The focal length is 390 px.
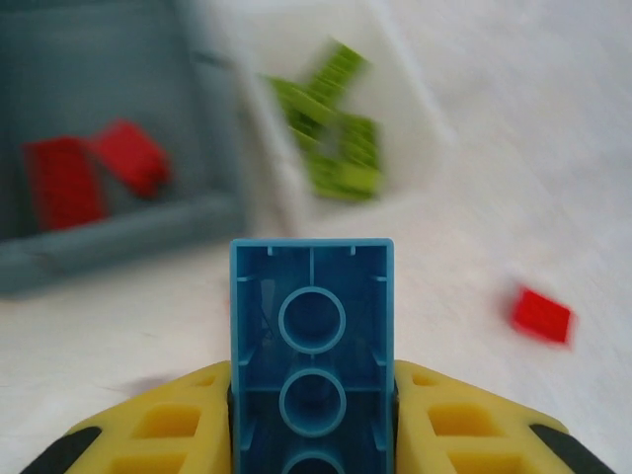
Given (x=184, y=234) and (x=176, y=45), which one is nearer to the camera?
(x=184, y=234)

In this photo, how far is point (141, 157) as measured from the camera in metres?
0.263

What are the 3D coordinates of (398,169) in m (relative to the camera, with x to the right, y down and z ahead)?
(0.073, -0.057, 0.322)

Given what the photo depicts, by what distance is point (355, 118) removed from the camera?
0.311 metres

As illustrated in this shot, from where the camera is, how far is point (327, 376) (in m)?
0.073

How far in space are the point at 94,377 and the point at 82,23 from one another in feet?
0.920

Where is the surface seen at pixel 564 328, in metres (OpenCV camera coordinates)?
(0.200, 0.071, 0.301)

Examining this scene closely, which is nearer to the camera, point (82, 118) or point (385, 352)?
point (385, 352)

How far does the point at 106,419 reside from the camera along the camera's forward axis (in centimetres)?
6.4

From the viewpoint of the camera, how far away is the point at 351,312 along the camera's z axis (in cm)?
8.2

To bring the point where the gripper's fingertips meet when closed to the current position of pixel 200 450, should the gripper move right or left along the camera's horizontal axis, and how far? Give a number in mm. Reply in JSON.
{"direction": "left", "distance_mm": 17}

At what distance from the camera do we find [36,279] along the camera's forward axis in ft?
0.716

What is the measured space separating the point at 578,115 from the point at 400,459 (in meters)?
0.455

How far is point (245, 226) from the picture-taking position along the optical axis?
24.9cm

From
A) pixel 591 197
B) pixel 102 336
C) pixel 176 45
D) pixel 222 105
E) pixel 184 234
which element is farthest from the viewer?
pixel 591 197

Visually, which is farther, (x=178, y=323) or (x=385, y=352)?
(x=178, y=323)

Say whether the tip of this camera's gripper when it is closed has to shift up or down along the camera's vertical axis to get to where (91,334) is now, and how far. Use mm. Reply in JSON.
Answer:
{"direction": "down", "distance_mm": 30}

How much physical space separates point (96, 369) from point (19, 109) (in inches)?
7.91

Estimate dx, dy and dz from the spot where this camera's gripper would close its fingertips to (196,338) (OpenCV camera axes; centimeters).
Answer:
(-8.1, 3.5, 17.9)

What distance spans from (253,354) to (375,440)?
1.14 inches

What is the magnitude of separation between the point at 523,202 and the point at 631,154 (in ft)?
0.495

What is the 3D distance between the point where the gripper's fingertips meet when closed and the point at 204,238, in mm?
171

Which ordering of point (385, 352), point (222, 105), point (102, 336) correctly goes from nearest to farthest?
point (385, 352), point (222, 105), point (102, 336)

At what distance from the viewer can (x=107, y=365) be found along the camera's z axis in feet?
0.843

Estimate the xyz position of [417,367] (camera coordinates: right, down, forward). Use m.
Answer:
(0.023, 0.028, 0.084)

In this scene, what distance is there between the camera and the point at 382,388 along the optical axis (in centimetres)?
7.7

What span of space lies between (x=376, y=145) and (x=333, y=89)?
5.4cm
